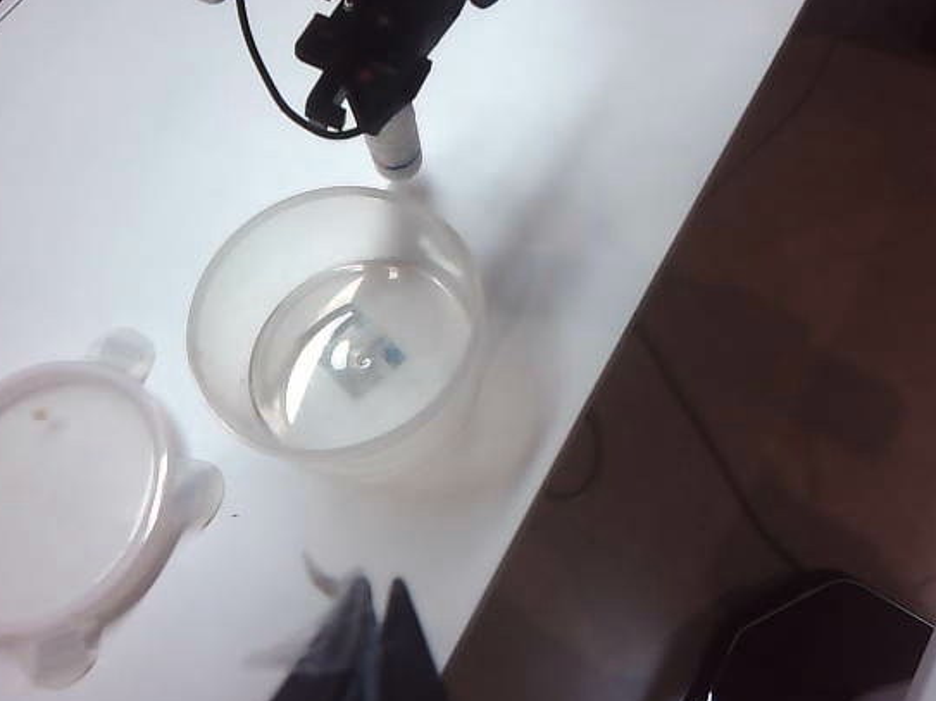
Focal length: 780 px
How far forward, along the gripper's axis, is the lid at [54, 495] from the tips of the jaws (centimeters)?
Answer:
In the gripper's forward direction, the gap from the tips to the lid at [54, 495] measures 27.6cm.
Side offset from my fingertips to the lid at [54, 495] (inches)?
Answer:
Compared with the fingertips, the lid at [54, 495] sits off to the side by 8.9in to the left.
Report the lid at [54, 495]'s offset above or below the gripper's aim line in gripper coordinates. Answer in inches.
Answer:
The up/down move of the end effector in its own frame that lines it up with the lid at [54, 495] is 9.5in down.
